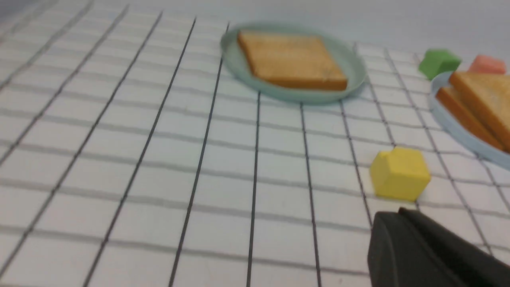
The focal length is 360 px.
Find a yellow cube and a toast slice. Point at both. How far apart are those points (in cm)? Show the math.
Yellow cube: pixel (399, 170), depth ≈ 29.9 cm
Toast slice: pixel (289, 59), depth ≈ 44.9 cm
Offset in the image plane ≈ 15.1 cm
Depth offset = 44.9 − 29.9 = 15.0 cm
Distance = √(offset in the image plane² + depth offset²) = √(15.1² + 15.0²) = 21.3 cm
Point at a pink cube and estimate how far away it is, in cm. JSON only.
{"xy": [487, 65], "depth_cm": 50.7}
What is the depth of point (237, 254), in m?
0.248
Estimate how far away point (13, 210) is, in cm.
24.1
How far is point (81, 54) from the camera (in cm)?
40.1
